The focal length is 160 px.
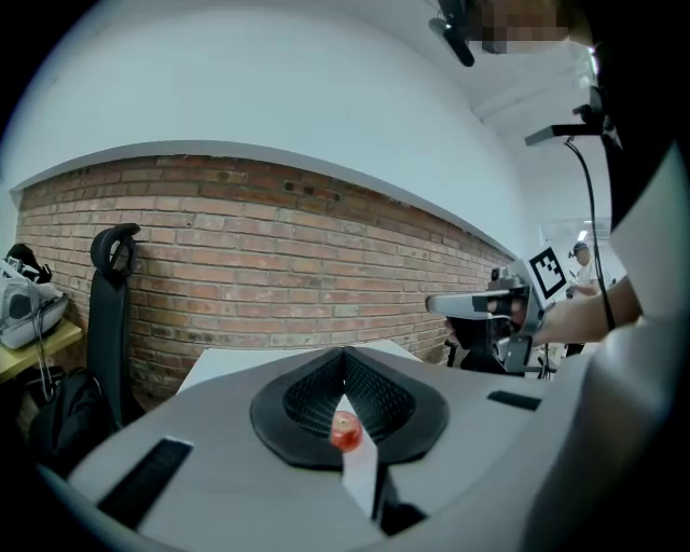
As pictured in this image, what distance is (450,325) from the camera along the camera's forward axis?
0.640 ft

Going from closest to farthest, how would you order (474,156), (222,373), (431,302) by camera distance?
(431,302) → (222,373) → (474,156)

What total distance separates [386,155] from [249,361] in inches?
35.81

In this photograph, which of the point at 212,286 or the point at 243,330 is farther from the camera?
the point at 243,330

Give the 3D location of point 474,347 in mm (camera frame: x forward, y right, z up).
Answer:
(181, 184, -104)

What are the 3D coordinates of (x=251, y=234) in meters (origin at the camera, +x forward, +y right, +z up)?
(0.518, -0.322, 0.139)

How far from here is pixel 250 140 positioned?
35.8 centimetres

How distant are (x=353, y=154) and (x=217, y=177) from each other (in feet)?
1.610

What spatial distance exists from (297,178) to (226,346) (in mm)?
688

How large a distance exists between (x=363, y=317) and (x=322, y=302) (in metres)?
0.208

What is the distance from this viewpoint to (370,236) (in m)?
0.703

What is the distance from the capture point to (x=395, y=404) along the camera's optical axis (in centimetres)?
6.2

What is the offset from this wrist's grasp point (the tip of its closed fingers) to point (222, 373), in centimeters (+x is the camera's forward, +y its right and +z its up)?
(26.3, -36.9, -24.4)

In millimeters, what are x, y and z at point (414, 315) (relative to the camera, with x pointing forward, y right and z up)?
(848, 392, -230)

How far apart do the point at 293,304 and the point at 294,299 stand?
21 millimetres

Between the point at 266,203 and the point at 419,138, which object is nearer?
the point at 266,203

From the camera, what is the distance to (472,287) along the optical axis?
113.2 cm

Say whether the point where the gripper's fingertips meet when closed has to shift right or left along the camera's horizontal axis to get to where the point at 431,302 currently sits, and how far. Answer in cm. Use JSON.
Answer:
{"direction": "right", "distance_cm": 10.0}

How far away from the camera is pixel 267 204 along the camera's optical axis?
0.529 metres

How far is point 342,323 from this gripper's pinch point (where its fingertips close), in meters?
0.590

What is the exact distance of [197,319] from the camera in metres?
0.454

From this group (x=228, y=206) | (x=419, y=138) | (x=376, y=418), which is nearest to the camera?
(x=376, y=418)

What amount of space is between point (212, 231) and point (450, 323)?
687 millimetres

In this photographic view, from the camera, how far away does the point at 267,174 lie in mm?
514

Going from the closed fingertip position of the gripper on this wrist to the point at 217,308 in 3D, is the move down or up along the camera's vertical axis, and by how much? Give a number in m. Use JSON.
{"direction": "down", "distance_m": 0.070}

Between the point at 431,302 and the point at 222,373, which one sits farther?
the point at 222,373

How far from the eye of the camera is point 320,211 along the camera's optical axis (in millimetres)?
608
